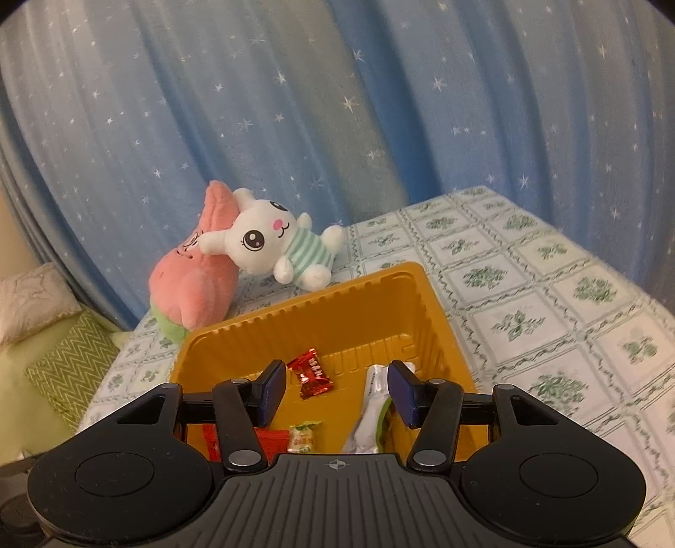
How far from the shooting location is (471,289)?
336 millimetres

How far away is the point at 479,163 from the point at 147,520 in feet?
2.28

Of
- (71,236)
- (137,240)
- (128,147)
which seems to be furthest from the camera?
(71,236)

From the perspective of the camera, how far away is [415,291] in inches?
10.69

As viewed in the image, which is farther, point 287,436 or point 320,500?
point 287,436

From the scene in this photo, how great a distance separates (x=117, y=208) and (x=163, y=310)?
68.5 cm

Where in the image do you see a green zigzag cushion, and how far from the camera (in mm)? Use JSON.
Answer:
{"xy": [72, 363], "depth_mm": 845}

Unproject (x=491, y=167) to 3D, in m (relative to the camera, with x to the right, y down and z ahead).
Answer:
(0.323, -0.260, 0.565)

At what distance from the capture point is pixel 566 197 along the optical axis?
1.827ft

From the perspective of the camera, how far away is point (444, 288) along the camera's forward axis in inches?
14.01

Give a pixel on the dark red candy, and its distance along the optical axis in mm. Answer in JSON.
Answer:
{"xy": [310, 373], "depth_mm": 299}

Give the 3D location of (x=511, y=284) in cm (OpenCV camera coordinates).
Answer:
(19.6, -0.8, 31.5)

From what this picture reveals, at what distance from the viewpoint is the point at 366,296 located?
11.90 inches

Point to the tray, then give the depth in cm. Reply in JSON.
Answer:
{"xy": [338, 321], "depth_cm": 31.4}

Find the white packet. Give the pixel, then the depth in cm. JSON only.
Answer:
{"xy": [373, 405], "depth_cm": 23.8}

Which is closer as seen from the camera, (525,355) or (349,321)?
(525,355)

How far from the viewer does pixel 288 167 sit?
66.5cm

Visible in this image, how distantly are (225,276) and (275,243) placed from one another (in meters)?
0.09

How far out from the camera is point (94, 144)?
0.68m

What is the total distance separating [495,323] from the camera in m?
0.28

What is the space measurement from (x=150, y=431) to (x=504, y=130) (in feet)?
2.34
